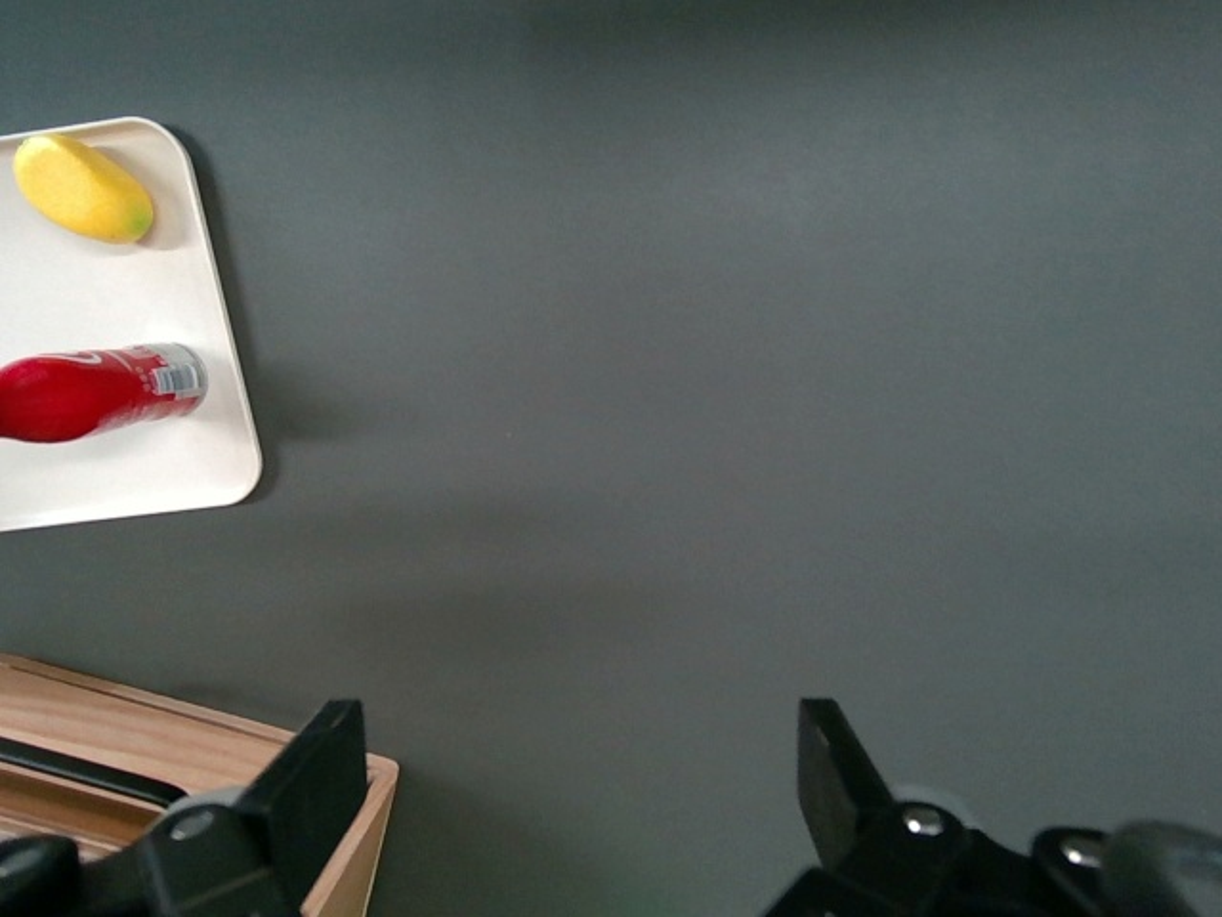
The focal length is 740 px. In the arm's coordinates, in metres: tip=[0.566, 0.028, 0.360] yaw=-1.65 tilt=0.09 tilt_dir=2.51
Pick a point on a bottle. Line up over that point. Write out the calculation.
Bottle: pixel (58, 396)
Spot straight below the gripper: (632, 427)
Gap right in the image ≈ -0.282 m
Gap up in the image ≈ 0.047 m
Image right, in the arm's axes = (cos(yaw), sin(yaw)) = (cos(-1.65), sin(-1.65)) = (-0.079, -0.997)
Image up, in the arm's axes = (-sin(yaw), cos(yaw)) = (0.997, -0.079)
Move = gap right × image right + gap up × image up = -0.282 × (-0.079, -0.997) + 0.047 × (0.997, -0.079) = (0.069, 0.277) m
New position = tip + move = (0.566, 0.028) + (0.069, 0.277) = (0.635, 0.305) m
Length of the move = √(0.069² + 0.277²) = 0.285 m
Lined up already (within 0.02 m)? 0.285 ≥ 0.02, so no
